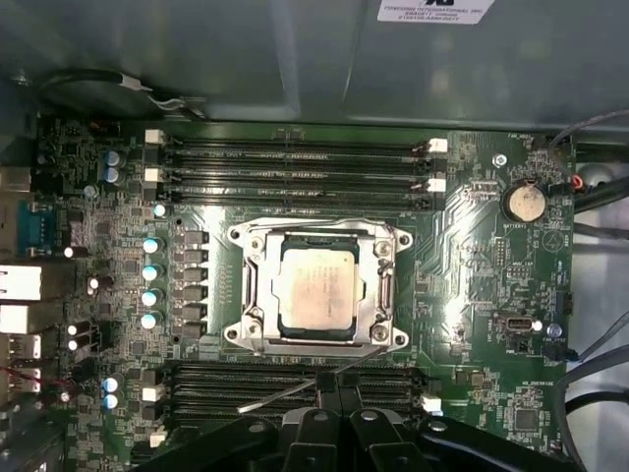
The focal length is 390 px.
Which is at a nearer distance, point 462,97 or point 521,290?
point 462,97

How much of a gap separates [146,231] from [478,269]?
18.7 centimetres

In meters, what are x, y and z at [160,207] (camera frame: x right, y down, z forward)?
(-0.081, -0.017, 0.209)

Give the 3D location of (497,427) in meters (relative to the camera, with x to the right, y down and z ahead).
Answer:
(0.106, 0.106, 0.220)

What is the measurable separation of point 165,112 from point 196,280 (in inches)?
3.64

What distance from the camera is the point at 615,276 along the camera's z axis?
0.763 ft

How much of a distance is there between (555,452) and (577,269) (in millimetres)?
106

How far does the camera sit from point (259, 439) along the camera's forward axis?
99 mm

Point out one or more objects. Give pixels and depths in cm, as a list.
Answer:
- thin silver locking lever (280, 394): 21.5 cm
- cpu cover (257, 296): 21.3 cm

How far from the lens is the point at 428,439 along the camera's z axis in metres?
0.103

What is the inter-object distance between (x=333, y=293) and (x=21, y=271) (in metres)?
0.156

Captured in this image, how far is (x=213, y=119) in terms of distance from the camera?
218 millimetres

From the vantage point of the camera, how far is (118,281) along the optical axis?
0.714ft

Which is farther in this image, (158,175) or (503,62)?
(158,175)

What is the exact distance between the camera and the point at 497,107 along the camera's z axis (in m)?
0.186

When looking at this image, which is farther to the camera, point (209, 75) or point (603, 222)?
point (603, 222)

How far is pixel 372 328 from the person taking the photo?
0.212 metres

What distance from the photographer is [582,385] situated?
231 millimetres
